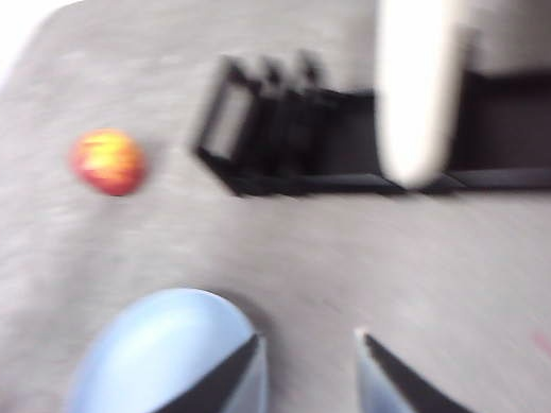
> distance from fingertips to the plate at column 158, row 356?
Looks like 14.0 inches.
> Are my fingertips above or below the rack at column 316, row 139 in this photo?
In the photo, the fingertips are below the rack at column 316, row 139.
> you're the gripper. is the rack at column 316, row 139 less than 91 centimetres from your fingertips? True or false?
True.
